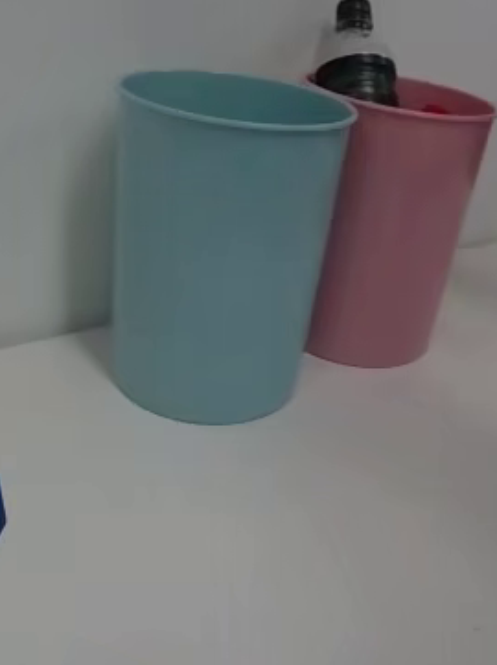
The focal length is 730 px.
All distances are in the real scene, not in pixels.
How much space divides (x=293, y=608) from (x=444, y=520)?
118 millimetres

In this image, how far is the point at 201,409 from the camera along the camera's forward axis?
49.1 centimetres

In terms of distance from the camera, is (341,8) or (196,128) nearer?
(196,128)

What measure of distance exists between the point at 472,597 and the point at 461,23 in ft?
1.801

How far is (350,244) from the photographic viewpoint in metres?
0.542

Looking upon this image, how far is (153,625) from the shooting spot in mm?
350

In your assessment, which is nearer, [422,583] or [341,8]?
[422,583]

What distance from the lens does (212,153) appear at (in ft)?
1.340

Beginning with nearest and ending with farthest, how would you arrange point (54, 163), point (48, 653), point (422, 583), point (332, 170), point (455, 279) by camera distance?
1. point (48, 653)
2. point (422, 583)
3. point (332, 170)
4. point (54, 163)
5. point (455, 279)

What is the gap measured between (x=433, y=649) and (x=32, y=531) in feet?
0.694

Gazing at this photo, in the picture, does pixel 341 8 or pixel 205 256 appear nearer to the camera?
pixel 205 256

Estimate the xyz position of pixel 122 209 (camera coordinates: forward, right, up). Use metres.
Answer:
(0.464, -0.081, 0.080)

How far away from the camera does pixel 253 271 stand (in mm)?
450

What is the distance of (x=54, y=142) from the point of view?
520 millimetres

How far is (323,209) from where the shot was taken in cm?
46.0

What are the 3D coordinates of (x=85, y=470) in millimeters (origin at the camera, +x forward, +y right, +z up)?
(442, -97, -81)

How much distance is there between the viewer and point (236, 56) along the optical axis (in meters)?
0.569

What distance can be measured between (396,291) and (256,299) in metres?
0.144

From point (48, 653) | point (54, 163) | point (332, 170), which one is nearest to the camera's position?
point (48, 653)

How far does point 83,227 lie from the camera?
56.4cm

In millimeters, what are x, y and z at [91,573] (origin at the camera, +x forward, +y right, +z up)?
(372, -78, -119)

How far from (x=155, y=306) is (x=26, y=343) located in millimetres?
153

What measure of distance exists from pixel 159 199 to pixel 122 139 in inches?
1.99
